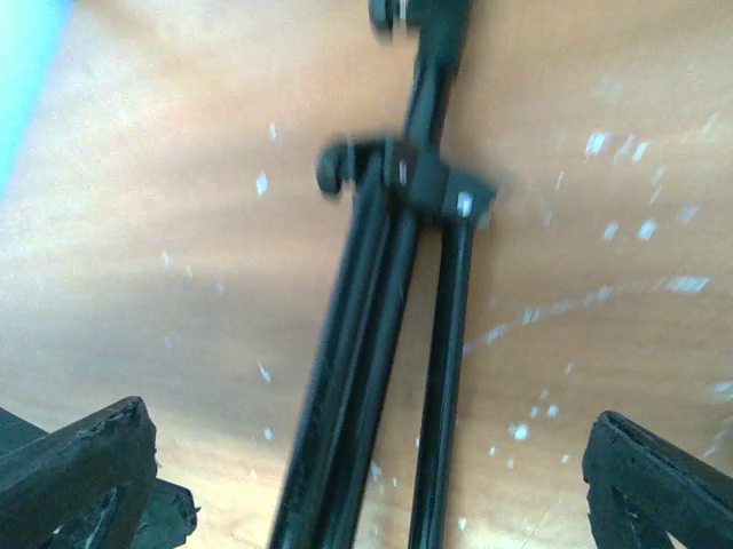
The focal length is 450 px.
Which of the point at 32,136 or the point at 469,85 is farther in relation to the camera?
the point at 32,136

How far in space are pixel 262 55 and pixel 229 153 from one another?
0.265 ft

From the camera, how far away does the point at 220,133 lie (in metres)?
0.328

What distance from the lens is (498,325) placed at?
18.7 centimetres

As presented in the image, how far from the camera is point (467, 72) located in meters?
0.231

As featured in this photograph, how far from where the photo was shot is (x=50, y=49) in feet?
2.066

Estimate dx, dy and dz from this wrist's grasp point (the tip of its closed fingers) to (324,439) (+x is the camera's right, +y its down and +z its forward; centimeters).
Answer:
(-1.6, 2.6, 6.1)

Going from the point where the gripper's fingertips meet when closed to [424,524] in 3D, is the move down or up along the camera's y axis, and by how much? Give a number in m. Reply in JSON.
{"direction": "down", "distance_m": 0.066}

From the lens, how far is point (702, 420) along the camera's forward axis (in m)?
0.145

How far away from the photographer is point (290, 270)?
255mm

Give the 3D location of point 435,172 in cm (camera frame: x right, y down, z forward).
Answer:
(2.9, -4.1, 18.4)

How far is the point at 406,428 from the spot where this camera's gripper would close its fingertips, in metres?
0.106

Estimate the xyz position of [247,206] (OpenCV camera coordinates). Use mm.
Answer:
(-76, -43, 289)

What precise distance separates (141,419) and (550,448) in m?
0.141

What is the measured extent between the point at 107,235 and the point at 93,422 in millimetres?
337

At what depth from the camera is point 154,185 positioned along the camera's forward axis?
13.91 inches

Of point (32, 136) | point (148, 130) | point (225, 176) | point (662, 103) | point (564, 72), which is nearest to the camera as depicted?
point (662, 103)

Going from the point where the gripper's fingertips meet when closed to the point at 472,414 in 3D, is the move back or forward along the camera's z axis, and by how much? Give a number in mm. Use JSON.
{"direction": "forward", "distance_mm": 87}

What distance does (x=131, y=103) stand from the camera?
41.6 cm

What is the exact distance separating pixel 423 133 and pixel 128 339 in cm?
24.6

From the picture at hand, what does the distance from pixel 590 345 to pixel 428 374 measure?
6.5 centimetres

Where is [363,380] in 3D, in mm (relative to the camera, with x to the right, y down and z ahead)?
(-1, 42, 175)

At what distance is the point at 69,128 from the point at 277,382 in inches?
16.36

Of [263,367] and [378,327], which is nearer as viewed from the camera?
[378,327]

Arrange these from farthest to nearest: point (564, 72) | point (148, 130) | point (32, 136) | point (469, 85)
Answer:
point (32, 136) > point (148, 130) > point (469, 85) > point (564, 72)

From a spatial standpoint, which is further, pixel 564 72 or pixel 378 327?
pixel 564 72

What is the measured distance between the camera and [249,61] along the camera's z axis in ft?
1.103
